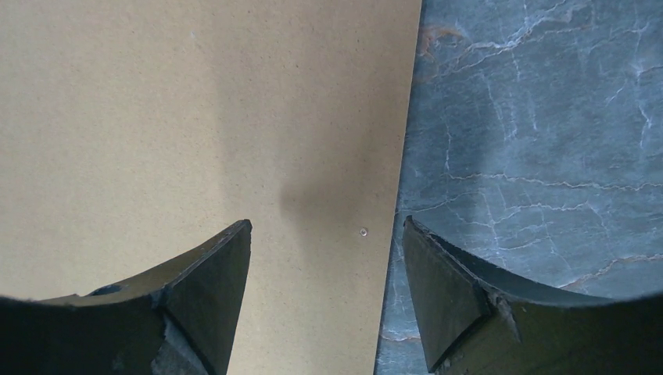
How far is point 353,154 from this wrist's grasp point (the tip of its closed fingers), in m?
0.038

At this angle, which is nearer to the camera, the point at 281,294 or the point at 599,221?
the point at 599,221

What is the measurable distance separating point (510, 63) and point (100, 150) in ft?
0.696

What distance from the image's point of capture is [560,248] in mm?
156

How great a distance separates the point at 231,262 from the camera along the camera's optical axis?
117 mm

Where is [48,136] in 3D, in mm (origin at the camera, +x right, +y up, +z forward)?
(-162, 30, 193)

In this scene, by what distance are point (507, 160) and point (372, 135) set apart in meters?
0.062

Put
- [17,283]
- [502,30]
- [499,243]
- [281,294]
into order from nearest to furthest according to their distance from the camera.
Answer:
[502,30] → [499,243] → [281,294] → [17,283]

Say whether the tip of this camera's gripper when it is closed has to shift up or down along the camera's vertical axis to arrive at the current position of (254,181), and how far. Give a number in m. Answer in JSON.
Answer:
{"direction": "up", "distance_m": 0.020}

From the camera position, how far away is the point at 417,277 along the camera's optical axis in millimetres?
123

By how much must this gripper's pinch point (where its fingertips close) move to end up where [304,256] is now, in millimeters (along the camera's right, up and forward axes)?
(-12, -20, 32)

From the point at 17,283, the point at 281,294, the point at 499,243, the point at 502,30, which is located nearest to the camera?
the point at 502,30

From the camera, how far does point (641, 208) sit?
5.73 inches

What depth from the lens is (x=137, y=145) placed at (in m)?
0.183

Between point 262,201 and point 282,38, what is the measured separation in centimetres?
8.0

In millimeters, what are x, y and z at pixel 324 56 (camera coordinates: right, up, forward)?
(-2, 60, 154)

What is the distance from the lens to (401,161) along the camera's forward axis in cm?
16.0

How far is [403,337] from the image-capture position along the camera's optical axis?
18.4 cm

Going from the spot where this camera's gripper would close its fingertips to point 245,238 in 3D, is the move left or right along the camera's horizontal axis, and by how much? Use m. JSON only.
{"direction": "left", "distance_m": 0.033}

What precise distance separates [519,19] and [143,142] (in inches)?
7.44

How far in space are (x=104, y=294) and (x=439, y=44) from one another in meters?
0.146

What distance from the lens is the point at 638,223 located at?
147 millimetres

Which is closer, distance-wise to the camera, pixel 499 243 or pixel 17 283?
pixel 499 243

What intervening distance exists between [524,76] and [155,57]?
172 millimetres

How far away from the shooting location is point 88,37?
0.564 ft

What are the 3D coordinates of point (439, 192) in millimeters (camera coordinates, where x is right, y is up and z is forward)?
(52, -2, 160)

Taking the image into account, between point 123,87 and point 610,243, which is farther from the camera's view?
point 123,87
